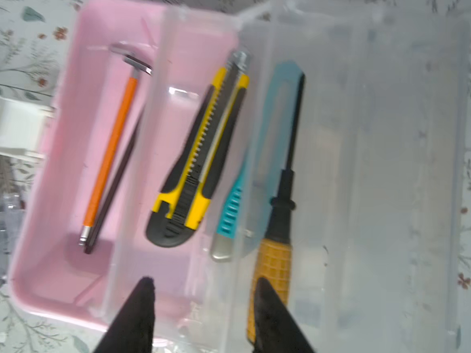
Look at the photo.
**2 cm of clearance, enough for the yellow-and-black utility knife at <184, 197>? (yes/no)**
No.

**Give me the longest visible dimension of the yellow-and-black utility knife at <184, 197>. No need to be exact. Use a full sentence.**
The estimate for the length of the yellow-and-black utility knife at <184, 197> is 15 cm.

**What depth does the camera see the yellow-and-black utility knife at <184, 197> at? No need to be exact. Use a full sentence.**
As far as I can tell, the yellow-and-black utility knife at <184, 197> is 20 cm from the camera.

**Is the orange-handled screwdriver at <273, 260> farther from the camera than the white latch, or is it the other way around? Use a full sentence.**
Seen from the camera, of the orange-handled screwdriver at <273, 260> and the white latch the further one is the white latch.

